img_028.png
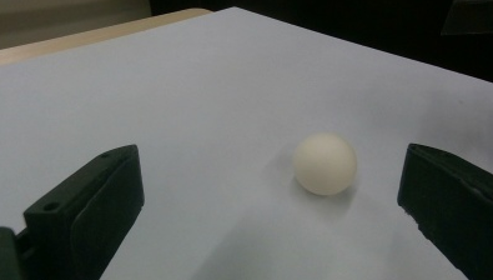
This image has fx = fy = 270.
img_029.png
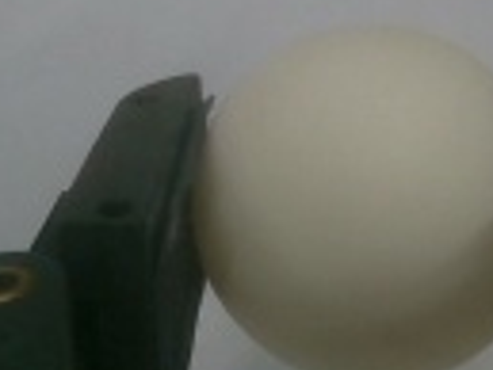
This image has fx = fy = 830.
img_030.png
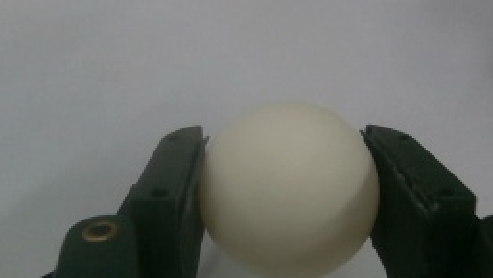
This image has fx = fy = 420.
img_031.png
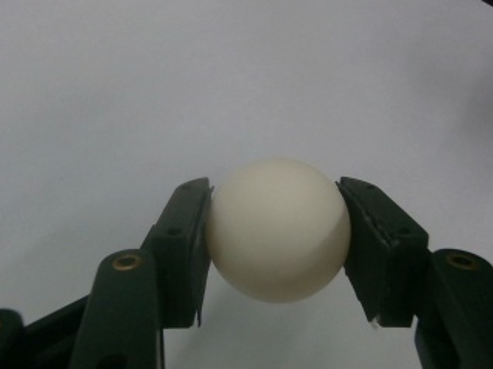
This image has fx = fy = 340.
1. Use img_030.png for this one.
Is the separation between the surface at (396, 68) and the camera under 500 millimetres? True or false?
True.
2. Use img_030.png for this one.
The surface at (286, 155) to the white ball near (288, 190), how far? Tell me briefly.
approx 6 millimetres
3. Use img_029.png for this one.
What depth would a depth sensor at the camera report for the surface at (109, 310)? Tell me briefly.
Somewhere near 75 millimetres.
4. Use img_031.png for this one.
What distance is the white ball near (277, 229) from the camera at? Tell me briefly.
70 millimetres, roughly.
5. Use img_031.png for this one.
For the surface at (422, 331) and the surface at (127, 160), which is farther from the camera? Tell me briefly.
The surface at (127, 160) is the farther one.
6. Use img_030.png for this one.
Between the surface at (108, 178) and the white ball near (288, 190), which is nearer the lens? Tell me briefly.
The white ball near (288, 190) is closer to the camera.
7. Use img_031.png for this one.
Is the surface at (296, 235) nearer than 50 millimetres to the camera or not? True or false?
False.
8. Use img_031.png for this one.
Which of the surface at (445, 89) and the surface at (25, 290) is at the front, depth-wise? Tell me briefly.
Closer: the surface at (25, 290)
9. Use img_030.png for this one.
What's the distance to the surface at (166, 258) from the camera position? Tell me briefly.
It's 69 millimetres away.
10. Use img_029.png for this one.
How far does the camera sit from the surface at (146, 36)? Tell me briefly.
It's roughly 194 millimetres from the lens.
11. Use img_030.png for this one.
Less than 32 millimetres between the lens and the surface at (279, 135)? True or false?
False.
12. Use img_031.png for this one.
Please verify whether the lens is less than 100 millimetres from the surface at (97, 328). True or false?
True.
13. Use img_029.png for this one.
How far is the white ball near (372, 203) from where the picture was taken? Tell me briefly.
Close to 69 millimetres.
